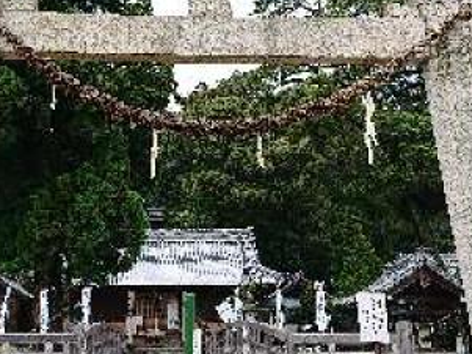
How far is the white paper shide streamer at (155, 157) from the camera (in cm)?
595.3
